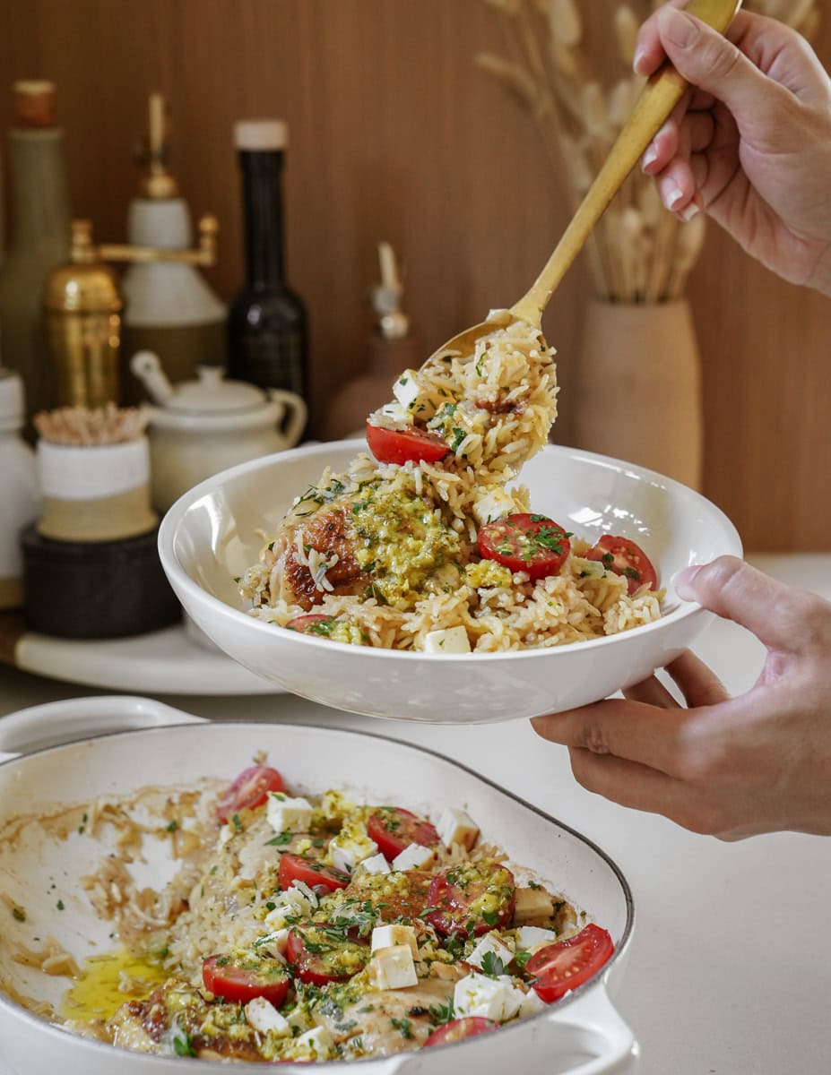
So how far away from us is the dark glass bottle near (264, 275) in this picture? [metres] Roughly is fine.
approximately 1.57 metres
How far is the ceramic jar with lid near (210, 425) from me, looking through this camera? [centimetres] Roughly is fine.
approximately 149 centimetres
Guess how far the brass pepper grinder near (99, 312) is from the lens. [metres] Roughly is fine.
approximately 1.51 metres
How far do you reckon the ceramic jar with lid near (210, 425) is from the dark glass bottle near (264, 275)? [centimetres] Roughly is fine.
approximately 15 centimetres
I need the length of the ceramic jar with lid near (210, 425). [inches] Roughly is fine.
approximately 4 inches
